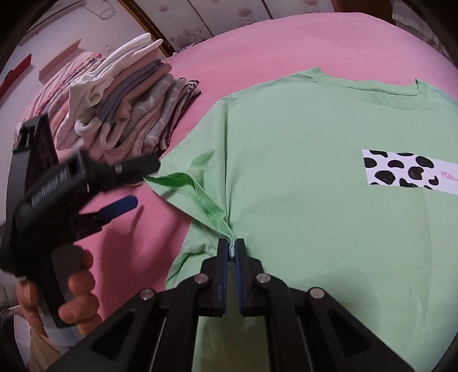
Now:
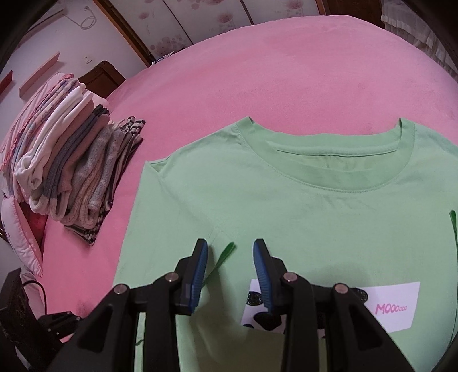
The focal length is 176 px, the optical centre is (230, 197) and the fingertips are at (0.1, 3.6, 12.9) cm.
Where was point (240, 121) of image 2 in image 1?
[312, 69]
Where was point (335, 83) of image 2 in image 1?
[367, 57]
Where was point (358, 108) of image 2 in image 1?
[388, 72]
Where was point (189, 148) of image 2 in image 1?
[269, 84]
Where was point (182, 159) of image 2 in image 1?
[263, 91]
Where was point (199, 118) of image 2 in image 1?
[266, 71]
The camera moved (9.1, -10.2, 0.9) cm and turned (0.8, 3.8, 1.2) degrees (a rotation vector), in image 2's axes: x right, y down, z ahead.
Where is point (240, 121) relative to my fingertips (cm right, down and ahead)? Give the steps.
In image 1: (312, 69)
Lens distortion: too large to triangulate
Depth ≈ 18.6 cm
Right of the camera ≈ 1.2 cm
Down from the camera ≈ -8.7 cm
Offset = (right, down, depth) - fingertips = (1.2, -8.7, 18.6) - (0.1, 3.6, 12.9) = (1.1, -12.3, 5.7) cm
Between the fingers? no
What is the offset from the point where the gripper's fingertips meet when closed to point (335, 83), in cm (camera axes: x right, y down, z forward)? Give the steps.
In image 1: (367, 57)
Lens distortion: too large to triangulate
Depth ≈ 17.2 cm
Right of the camera ≈ 14.6 cm
Down from the camera ≈ -16.0 cm
Offset = (right, down, depth) - fingertips = (14.6, -16.0, 17.2) - (0.1, 3.6, 12.9) = (14.5, -19.6, 4.3) cm
Between the fingers? no
